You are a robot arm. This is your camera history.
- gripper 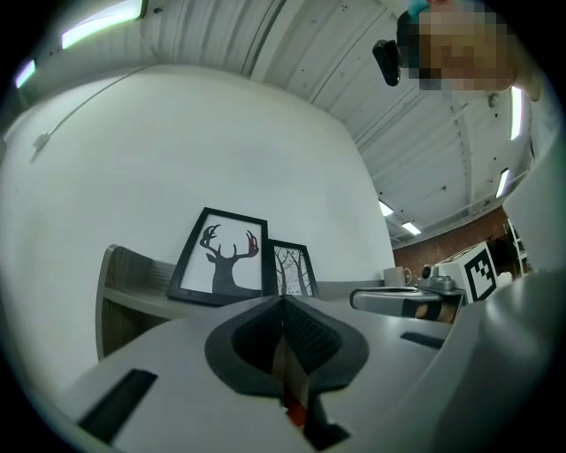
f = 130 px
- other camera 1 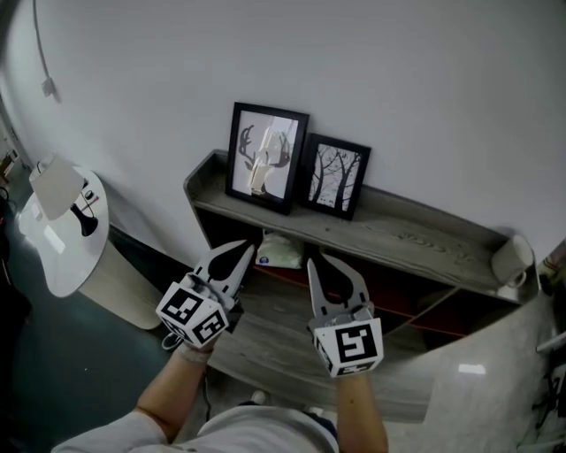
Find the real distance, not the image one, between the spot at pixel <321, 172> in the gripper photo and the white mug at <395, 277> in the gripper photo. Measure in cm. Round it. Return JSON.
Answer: {"estimate_cm": 53}
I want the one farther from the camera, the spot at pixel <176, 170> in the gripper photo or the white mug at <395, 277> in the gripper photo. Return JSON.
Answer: {"estimate": "white mug at <395, 277> in the gripper photo"}
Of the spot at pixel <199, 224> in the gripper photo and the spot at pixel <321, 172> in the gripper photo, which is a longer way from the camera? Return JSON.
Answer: {"estimate": "spot at pixel <321, 172> in the gripper photo"}
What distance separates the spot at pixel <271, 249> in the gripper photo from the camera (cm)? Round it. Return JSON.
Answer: {"estimate_cm": 30}
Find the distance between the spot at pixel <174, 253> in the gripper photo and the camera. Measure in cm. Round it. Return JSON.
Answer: {"estimate_cm": 22}
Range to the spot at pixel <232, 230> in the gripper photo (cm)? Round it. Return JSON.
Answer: {"estimate_cm": 27}
